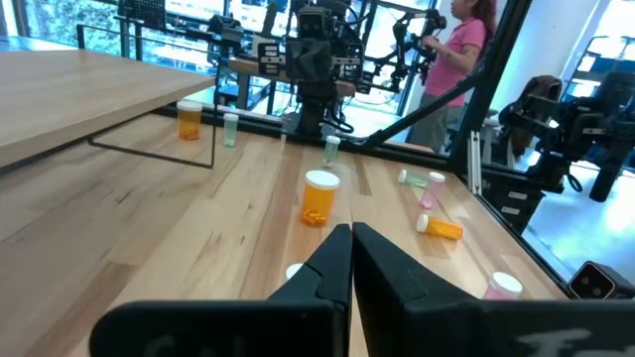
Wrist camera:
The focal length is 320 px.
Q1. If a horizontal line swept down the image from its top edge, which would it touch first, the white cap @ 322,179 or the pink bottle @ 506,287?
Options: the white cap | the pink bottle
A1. the white cap

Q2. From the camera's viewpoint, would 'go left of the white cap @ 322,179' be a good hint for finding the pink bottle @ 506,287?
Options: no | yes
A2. no

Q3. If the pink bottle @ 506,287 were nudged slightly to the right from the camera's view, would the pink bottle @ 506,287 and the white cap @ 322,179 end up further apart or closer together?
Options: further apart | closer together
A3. further apart

